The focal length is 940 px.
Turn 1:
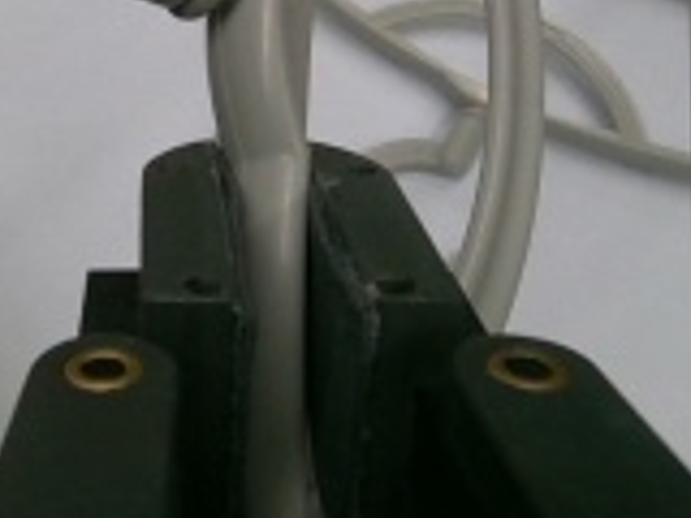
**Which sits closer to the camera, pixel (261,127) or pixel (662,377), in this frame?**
Pixel (261,127) is nearer.

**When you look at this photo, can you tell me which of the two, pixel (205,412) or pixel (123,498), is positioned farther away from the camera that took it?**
I think pixel (205,412).

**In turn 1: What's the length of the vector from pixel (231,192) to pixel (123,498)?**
The distance is about 0.043 m.

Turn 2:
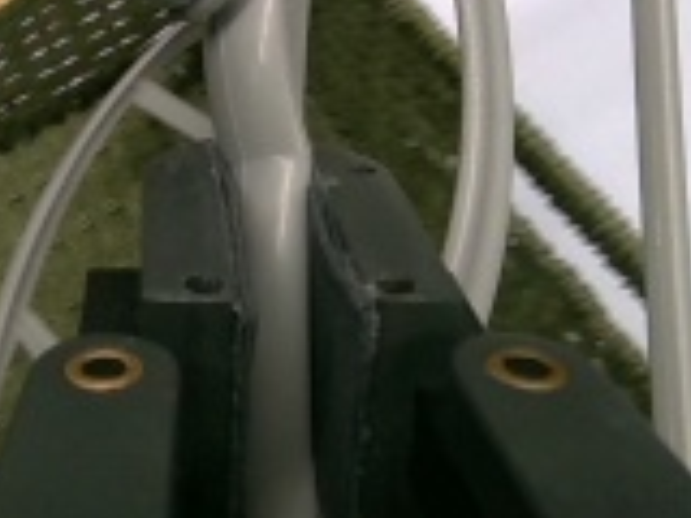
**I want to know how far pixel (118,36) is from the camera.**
0.370 m, roughly.

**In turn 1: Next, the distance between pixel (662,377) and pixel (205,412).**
I'd say 0.299 m.

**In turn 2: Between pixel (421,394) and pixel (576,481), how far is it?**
Best guess: 0.018 m.

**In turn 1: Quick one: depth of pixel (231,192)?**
Close to 0.096 m.

